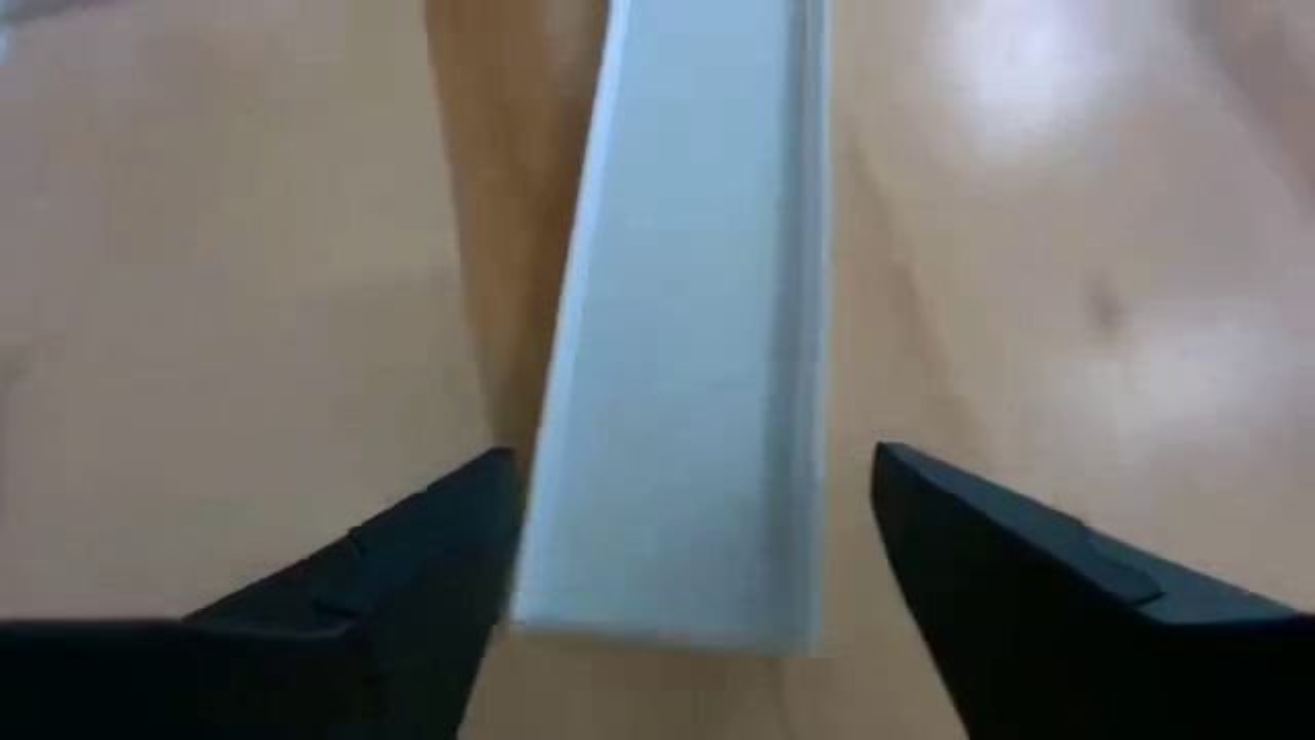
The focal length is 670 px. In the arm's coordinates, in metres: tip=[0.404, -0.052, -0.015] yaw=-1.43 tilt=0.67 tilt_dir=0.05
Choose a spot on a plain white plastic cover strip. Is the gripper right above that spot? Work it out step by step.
Plain white plastic cover strip: pixel (672, 523)
Going straight down, the gripper lands at: (706, 497)
Error right in the image ≈ -0.006 m
Error up in the image ≈ -0.005 m
Image right, in the arm's axes = (cos(yaw), sin(yaw)) = (cos(-1.43), sin(-1.43)) = (0.140, -0.990)
Image up, in the arm's axes = (-sin(yaw), cos(yaw)) = (0.990, 0.140)
Move = error right × image right + error up × image up = -0.006 × (0.140, -0.990) + (-0.005) × (0.990, 0.140) = (-0.006, 0.005) m
New position = tip + move = (0.404, -0.052) + (-0.006, 0.005) = (0.398, -0.047) m
Length of the move = √((-0.006)² + 0.005²) = 0.008 m
Lined up (within 0.02 m)? 0.008 < 0.02, so yes
